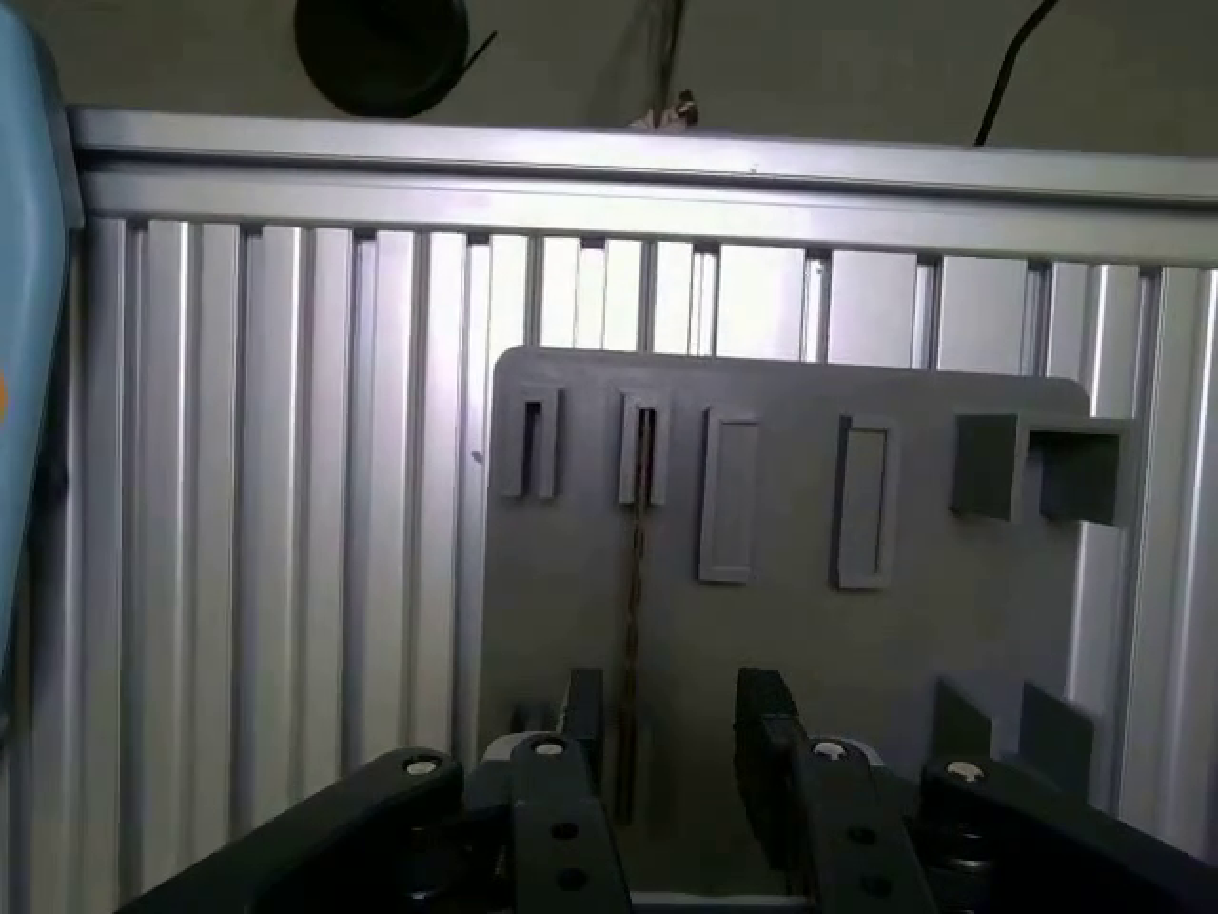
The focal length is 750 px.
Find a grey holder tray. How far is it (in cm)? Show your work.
Position in the image: (864, 532)
Edge pixels: (483, 612), (1068, 646)
Size in pixels = √((1068 − 483)² + (646 − 612)²) = 586 px
True size ≈ 20.7 cm
Depth = focal length × true size ÷ size in pixels = 750 × 20.7 ÷ 586 = 26.5 cm
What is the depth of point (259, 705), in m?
0.267
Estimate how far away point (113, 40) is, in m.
1.054
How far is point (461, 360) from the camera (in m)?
0.263
